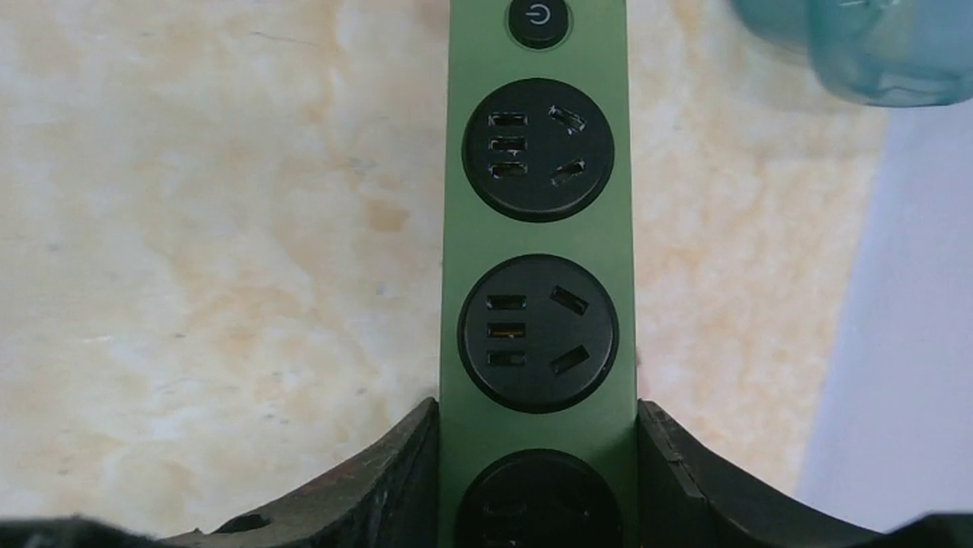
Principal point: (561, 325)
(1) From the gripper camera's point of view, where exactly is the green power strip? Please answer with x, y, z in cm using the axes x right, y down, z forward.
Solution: -0.5, 4.0, 11.7
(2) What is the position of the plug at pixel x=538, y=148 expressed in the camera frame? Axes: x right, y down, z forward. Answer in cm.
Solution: -0.5, -4.1, 13.3
